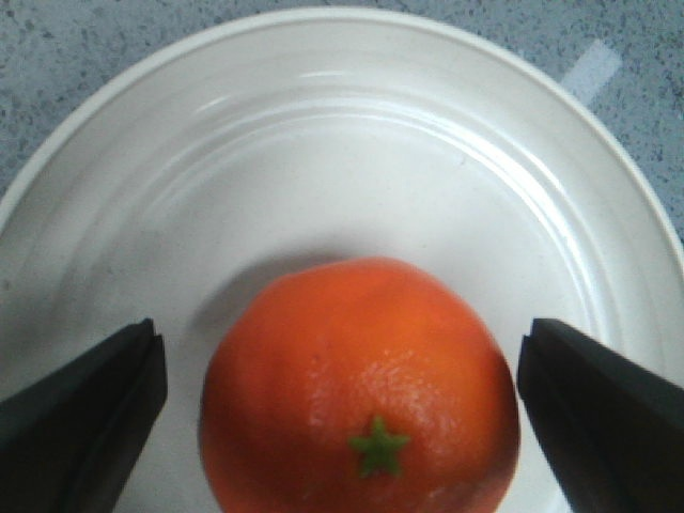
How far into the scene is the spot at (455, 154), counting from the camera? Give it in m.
About 0.170m
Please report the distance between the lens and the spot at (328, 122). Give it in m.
About 0.158m
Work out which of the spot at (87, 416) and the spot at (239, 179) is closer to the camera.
The spot at (87, 416)
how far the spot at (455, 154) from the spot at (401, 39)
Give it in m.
About 0.042m
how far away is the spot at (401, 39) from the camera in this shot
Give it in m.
About 0.148m
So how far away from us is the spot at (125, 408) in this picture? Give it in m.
About 0.085m
